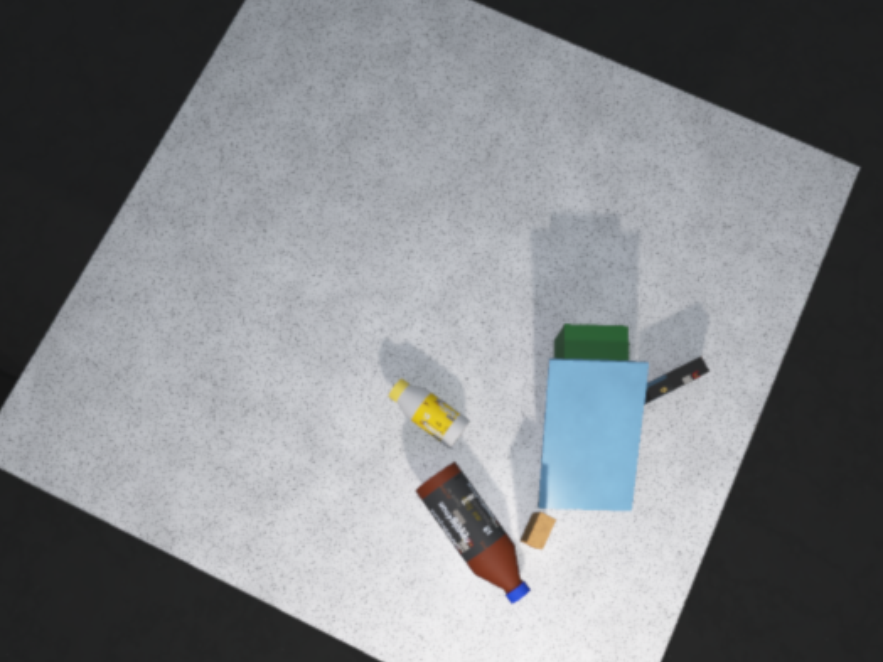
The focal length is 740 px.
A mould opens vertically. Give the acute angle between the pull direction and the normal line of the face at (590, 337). 0°
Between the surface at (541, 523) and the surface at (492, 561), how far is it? 73 mm
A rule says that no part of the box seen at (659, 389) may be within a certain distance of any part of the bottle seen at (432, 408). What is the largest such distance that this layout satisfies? 220 mm
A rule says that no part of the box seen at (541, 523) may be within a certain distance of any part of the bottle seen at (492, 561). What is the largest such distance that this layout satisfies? 9 mm
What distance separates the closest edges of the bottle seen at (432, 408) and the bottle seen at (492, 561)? 18 mm
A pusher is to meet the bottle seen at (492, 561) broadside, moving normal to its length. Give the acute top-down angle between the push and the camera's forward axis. 54°
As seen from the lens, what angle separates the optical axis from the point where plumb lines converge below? 15°
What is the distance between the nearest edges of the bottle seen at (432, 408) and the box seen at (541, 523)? 130 mm
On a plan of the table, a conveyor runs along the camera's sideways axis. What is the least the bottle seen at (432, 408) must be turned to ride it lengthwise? 36°
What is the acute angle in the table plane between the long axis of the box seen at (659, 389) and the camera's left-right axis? 27°
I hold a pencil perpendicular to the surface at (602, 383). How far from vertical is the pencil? 27°
